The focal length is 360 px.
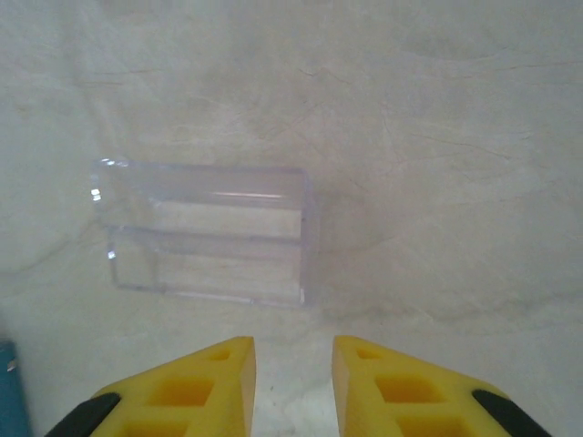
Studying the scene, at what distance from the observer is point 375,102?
20.3cm

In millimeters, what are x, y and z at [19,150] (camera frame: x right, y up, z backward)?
(-184, 47, -243)

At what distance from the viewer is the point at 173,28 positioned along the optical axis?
21.8cm

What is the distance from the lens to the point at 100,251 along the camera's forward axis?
24.0cm

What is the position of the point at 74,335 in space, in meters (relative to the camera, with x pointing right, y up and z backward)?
(-0.150, -0.081, -0.249)

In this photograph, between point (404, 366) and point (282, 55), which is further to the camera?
point (282, 55)

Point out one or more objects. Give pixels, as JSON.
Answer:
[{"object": "clear plastic tray", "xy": [210, 232]}]

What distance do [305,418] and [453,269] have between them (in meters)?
0.131

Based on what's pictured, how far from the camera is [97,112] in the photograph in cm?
23.1

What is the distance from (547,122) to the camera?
0.189m

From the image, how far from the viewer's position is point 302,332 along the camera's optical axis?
0.222 metres

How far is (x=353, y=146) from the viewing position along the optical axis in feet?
0.679

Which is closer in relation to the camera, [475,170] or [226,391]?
[226,391]

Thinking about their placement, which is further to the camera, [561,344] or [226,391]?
[561,344]

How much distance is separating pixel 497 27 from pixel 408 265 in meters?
0.137

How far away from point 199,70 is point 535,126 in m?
0.193

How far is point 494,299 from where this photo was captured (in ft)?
0.663

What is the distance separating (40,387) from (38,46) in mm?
238
